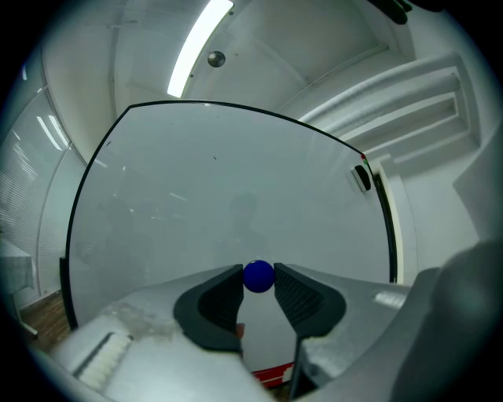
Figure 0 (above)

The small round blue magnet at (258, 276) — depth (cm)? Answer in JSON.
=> {"answer_cm": 9.7}
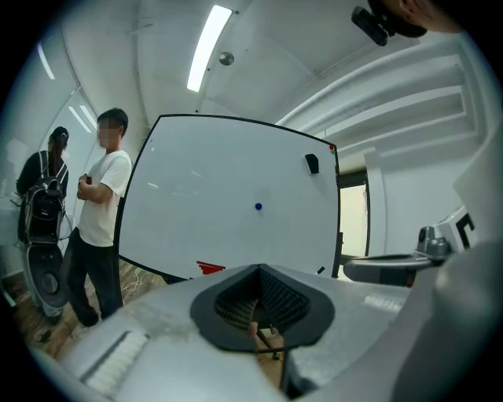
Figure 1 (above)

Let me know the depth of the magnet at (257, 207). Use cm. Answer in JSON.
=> {"answer_cm": 54.0}
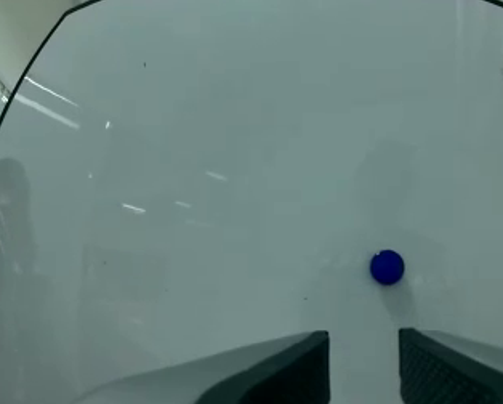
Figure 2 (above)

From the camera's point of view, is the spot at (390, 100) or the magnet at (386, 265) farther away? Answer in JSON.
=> {"answer": "spot at (390, 100)"}
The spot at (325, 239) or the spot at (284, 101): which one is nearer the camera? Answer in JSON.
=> {"answer": "spot at (325, 239)"}
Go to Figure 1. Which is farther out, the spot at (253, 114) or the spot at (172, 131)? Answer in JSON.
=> {"answer": "spot at (253, 114)"}
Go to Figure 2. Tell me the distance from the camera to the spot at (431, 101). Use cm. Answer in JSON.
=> {"answer_cm": 19.9}
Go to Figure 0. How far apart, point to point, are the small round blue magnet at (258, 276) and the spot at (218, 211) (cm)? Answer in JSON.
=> {"answer_cm": 15.9}
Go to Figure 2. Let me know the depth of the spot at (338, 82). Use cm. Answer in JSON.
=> {"answer_cm": 23.2}
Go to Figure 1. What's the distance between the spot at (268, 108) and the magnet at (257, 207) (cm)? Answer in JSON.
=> {"answer_cm": 208.1}
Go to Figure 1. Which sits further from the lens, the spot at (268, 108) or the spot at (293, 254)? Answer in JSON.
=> {"answer": "spot at (268, 108)"}
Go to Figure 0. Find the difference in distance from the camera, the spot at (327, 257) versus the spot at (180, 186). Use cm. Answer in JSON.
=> {"answer_cm": 3.6}
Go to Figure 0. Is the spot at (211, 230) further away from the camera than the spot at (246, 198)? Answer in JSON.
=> {"answer": false}
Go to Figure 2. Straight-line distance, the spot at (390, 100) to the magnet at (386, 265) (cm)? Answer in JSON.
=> {"answer_cm": 17.2}
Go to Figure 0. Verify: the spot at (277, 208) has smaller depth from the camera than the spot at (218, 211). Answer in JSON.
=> {"answer": false}
